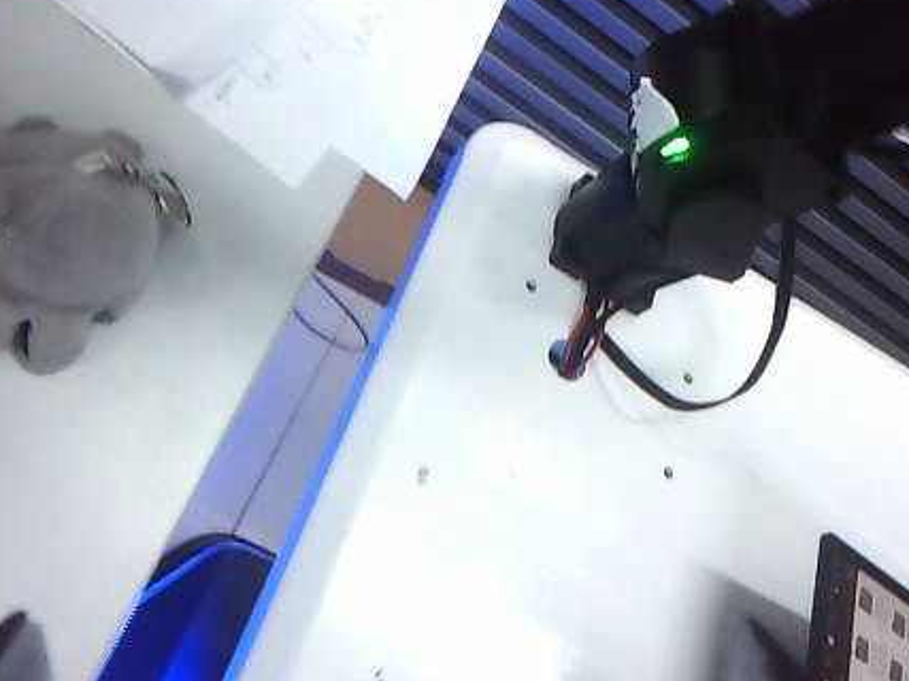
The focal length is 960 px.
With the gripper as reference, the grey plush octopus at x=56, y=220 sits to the left.
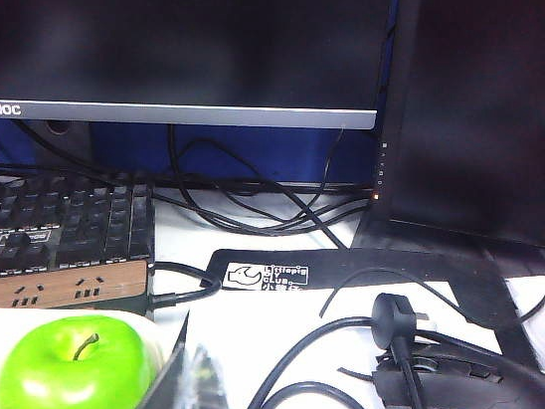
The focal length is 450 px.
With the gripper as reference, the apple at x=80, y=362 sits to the left.
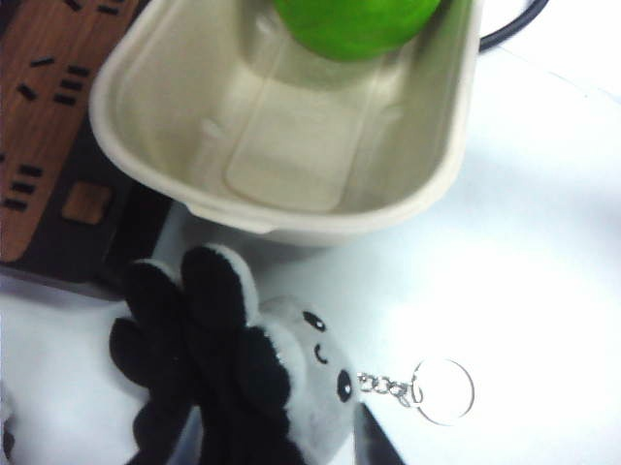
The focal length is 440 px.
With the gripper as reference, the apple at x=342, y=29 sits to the right.
